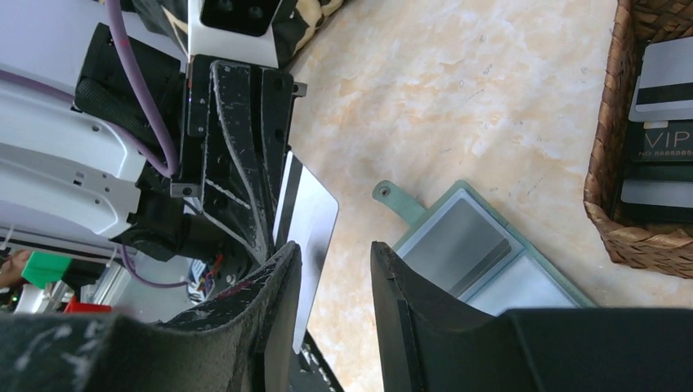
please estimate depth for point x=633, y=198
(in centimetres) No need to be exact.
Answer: It's about 21 centimetres away.
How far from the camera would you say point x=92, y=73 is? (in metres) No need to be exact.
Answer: 0.24 metres.
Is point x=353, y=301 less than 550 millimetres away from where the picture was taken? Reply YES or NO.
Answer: YES.
